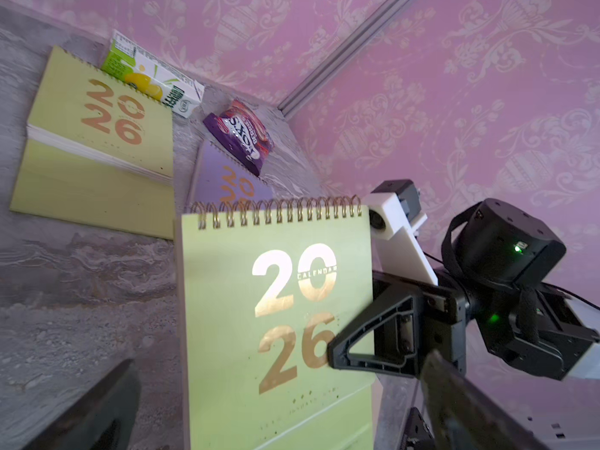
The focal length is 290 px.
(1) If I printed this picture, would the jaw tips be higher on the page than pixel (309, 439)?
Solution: yes
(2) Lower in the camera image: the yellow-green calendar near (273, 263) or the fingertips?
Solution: the fingertips
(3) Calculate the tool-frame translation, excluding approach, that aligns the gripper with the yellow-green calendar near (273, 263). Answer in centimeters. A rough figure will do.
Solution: left: 1 cm; down: 2 cm
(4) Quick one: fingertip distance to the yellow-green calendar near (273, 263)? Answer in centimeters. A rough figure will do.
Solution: 9 cm
